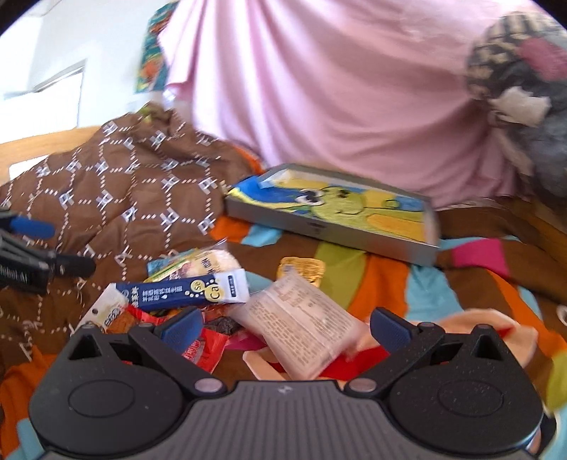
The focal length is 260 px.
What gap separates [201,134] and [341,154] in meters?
0.319

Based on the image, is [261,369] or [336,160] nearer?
[261,369]

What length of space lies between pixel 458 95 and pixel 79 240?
32.13 inches

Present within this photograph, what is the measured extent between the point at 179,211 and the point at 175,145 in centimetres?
13.1

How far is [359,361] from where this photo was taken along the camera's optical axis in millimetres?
260

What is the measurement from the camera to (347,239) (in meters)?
0.371

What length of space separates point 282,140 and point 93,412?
0.629 meters

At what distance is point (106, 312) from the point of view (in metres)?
0.238

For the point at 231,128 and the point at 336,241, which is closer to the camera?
the point at 336,241

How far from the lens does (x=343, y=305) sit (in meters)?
0.321

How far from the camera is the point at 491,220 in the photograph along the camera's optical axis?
1.183 ft

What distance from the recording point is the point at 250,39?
0.526 m

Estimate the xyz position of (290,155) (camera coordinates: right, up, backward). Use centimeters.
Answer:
(1.0, 21.6, -60.1)

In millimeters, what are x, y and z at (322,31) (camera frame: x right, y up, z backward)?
(88, 524, -478)

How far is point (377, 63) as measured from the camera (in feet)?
1.582

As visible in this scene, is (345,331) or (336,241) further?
(336,241)

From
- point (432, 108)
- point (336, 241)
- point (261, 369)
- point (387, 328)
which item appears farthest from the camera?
point (432, 108)

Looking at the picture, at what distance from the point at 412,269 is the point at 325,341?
0.188m

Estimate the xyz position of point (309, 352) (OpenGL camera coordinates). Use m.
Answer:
(0.022, -0.102, -0.235)

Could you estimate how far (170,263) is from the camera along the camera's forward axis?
0.344 metres

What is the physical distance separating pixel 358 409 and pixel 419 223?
0.488 metres

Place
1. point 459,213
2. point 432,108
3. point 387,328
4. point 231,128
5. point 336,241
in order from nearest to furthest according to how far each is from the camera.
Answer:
point 387,328
point 336,241
point 459,213
point 432,108
point 231,128

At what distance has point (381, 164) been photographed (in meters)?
0.548
